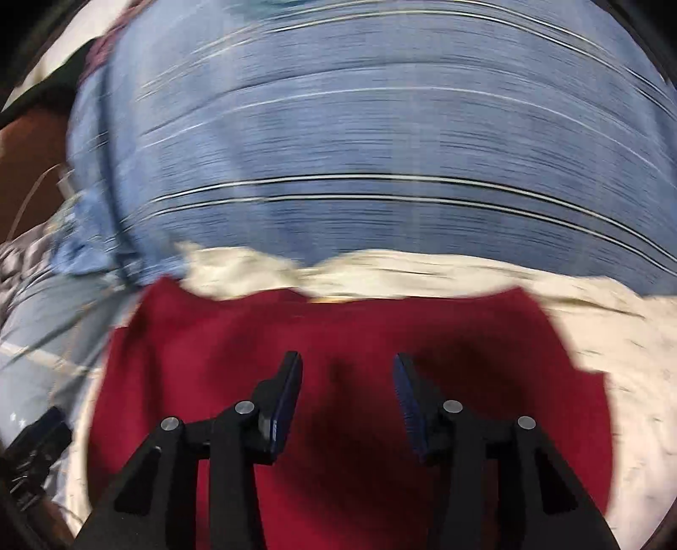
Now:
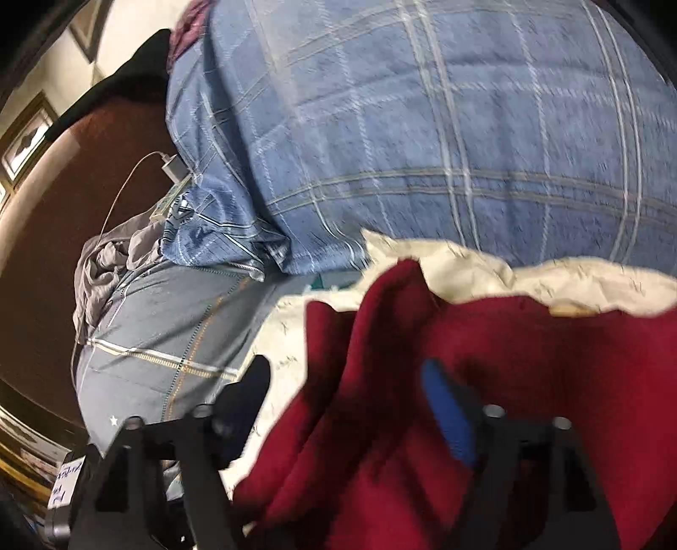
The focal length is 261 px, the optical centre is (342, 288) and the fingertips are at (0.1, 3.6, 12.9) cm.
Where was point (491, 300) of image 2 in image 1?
[255, 293]
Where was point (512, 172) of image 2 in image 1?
[283, 177]
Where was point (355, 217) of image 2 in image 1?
[174, 230]
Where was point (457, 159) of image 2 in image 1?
[238, 172]
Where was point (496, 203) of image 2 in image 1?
[272, 207]
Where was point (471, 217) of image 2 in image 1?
[255, 222]
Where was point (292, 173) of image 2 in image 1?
[137, 193]
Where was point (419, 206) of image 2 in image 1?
[215, 217]
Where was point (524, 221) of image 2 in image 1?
[299, 220]
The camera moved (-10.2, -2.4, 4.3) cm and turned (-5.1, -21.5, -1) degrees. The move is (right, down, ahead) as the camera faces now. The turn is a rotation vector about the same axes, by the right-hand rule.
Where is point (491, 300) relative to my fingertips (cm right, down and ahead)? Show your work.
In image 1: (255, 293)
Lens distortion: too large to triangulate
Depth ≈ 17.8 cm
Right of the camera ≈ 11.5 cm
Down from the camera ≈ 0.9 cm
From the fingertips = (right, down, depth) - fingertips = (11.5, 0.9, 17.8) - (0.1, 3.6, 12.9) = (11.4, -2.7, 4.9) cm
Is that point where the fingertips would close? no
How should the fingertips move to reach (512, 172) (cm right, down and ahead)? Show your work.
In image 1: (283, 177)
Lens distortion: too large to triangulate
Depth ≈ 15.3 cm
Right of the camera ≈ 13.0 cm
Down from the camera ≈ -8.8 cm
From the fingertips = (right, down, depth) - fingertips = (13.0, -8.8, 15.3) - (0.1, 3.6, 12.9) = (12.9, -12.4, 2.4) cm
Is that point where the fingertips would close? no
